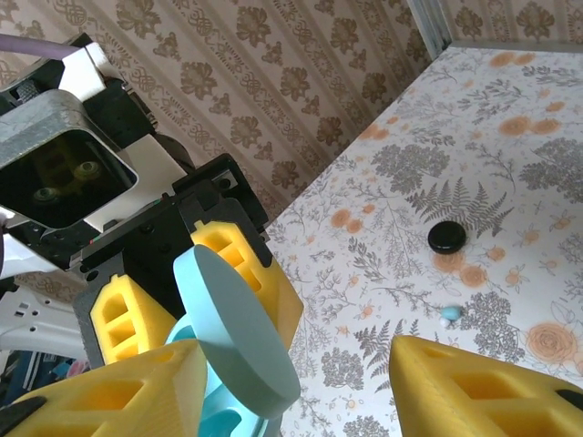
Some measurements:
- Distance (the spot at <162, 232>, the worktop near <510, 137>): 541 millimetres
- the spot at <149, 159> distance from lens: 170 millimetres
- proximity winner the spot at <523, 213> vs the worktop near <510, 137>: the spot at <523, 213>
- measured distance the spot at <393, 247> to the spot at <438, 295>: 107 millimetres
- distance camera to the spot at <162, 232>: 171 millimetres
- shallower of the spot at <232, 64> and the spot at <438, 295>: the spot at <438, 295>
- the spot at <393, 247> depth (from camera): 536 millimetres
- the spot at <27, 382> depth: 888 millimetres
